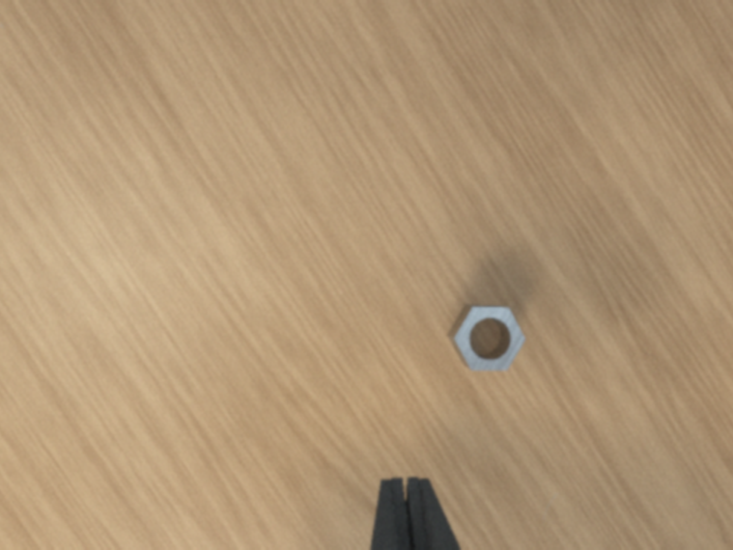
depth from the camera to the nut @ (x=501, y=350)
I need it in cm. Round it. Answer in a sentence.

The z-distance from the camera to the nut @ (x=501, y=350) is 18 centimeters.

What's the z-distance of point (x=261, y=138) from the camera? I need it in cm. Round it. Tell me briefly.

The range from the camera to point (x=261, y=138) is 18 centimeters.

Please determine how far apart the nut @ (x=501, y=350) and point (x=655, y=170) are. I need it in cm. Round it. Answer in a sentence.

The nut @ (x=501, y=350) and point (x=655, y=170) sit about 8 centimeters from each other.

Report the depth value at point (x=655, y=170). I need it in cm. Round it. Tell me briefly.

The range from the camera to point (x=655, y=170) is 19 centimeters.

